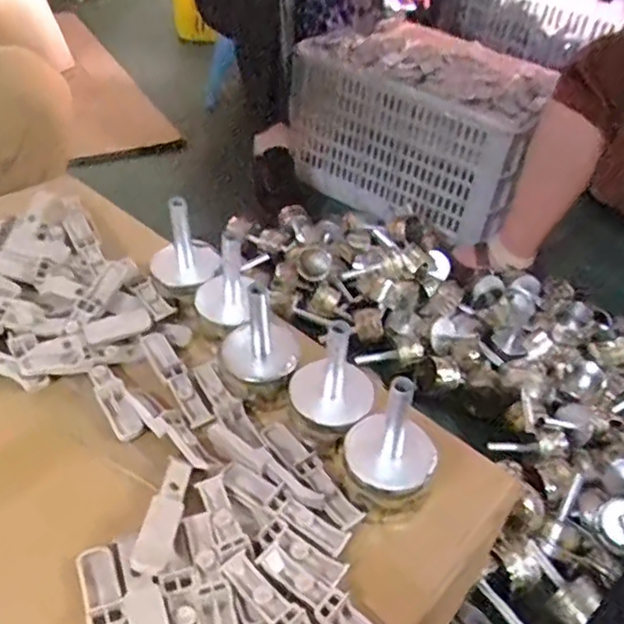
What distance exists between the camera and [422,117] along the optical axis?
1249mm

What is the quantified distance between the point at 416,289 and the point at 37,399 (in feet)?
2.447

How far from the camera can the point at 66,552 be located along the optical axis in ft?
1.313

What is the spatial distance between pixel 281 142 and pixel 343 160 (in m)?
0.146

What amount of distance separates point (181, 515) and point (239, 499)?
0.043m

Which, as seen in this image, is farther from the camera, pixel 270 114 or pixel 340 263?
pixel 270 114

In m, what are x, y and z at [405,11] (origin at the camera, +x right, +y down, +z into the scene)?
(0.218, -0.702, 1.487)

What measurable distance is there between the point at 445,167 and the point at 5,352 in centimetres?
97.8

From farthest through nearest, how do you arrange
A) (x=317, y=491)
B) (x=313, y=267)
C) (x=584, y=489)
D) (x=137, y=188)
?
(x=137, y=188)
(x=313, y=267)
(x=584, y=489)
(x=317, y=491)

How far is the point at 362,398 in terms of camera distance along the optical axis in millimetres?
465

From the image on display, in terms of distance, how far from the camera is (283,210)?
4.322 feet

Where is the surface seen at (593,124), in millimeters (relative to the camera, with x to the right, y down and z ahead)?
(410, -273, 928)

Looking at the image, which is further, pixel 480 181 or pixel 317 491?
pixel 480 181

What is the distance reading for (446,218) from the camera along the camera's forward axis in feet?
4.387

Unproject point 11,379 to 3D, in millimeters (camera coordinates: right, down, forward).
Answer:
(-237, 53, 501)

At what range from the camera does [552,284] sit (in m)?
1.153

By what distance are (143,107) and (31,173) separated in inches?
38.18

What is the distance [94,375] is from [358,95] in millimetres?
990

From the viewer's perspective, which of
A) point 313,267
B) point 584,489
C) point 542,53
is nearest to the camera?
point 584,489

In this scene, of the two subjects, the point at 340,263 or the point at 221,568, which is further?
the point at 340,263

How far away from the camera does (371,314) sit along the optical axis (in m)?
1.039

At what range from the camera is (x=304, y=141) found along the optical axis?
1.450 m

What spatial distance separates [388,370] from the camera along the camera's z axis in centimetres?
97.2
